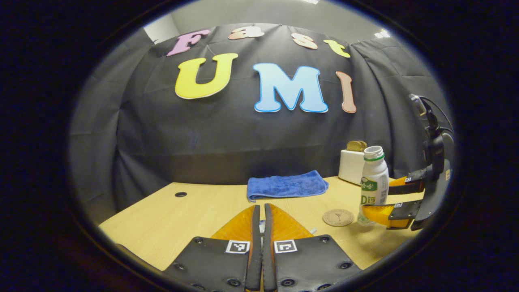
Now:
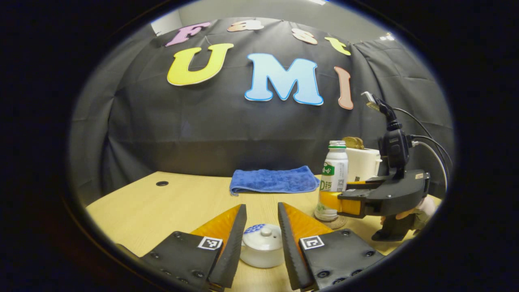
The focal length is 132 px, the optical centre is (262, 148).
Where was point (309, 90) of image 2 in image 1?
[314, 98]
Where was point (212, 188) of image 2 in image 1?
[230, 197]
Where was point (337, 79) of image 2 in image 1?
[339, 84]
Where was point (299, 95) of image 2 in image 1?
[305, 104]
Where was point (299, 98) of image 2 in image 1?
[305, 107]
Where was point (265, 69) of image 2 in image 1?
[271, 80]
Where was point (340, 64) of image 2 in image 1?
[341, 68]
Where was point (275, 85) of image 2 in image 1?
[282, 95]
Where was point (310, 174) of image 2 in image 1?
[319, 178]
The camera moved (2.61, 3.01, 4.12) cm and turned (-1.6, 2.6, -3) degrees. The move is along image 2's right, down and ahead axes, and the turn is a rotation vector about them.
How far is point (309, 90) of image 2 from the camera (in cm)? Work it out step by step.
Same point in image 1: (314, 98)
Lens distortion: too large to triangulate
Depth: about 57.1 cm
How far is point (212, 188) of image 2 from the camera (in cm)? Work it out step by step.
Same point in image 1: (230, 197)
Lens distortion: too large to triangulate
Depth: about 46.2 cm
